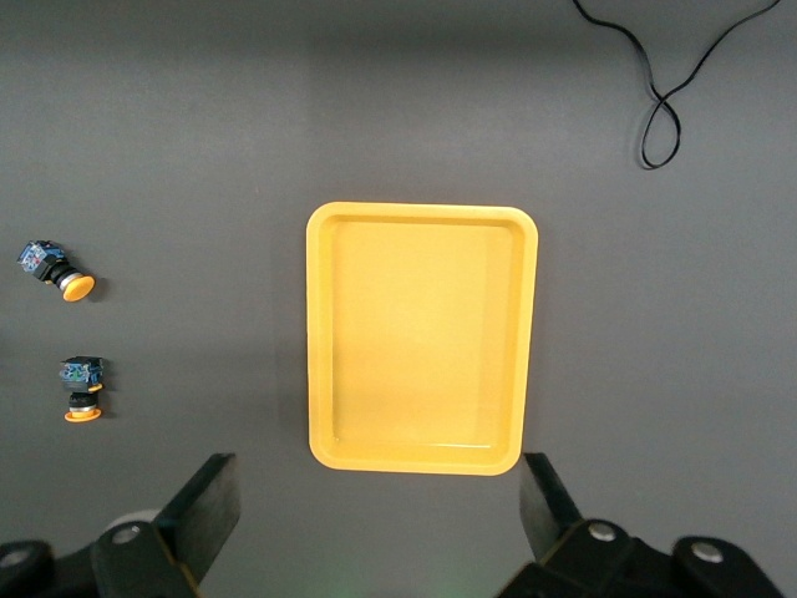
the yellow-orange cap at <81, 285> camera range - 58.5 cm.
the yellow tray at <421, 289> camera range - 59.0 cm.
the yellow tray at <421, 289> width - 26.5 cm.
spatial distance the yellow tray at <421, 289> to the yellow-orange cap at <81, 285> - 41.6 cm.
